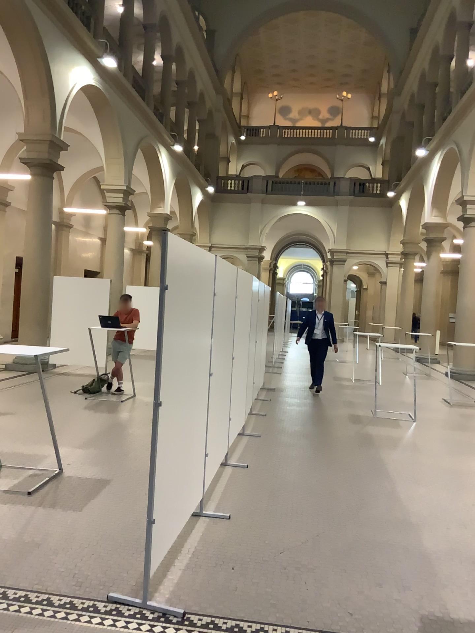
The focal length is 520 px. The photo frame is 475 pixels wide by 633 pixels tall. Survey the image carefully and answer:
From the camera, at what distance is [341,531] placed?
12.1ft

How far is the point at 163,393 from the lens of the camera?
2949mm

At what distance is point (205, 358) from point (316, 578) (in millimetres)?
1585

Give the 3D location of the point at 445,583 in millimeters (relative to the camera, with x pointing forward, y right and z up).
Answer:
(3080, 1225, -1609)

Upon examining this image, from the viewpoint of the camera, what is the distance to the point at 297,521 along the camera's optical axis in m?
3.81

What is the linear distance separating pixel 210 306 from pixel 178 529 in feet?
5.03

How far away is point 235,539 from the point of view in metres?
3.48

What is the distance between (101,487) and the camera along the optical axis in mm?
4293

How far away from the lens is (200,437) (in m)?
3.80

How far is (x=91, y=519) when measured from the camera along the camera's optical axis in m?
3.68

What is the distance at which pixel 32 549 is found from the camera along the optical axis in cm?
320

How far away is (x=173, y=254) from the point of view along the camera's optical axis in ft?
9.38

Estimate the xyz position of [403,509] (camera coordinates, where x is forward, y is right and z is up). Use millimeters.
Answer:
(4152, 1319, -1581)

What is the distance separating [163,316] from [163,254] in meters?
0.34

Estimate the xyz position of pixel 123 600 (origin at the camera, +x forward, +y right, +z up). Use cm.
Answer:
(267, -57, -148)
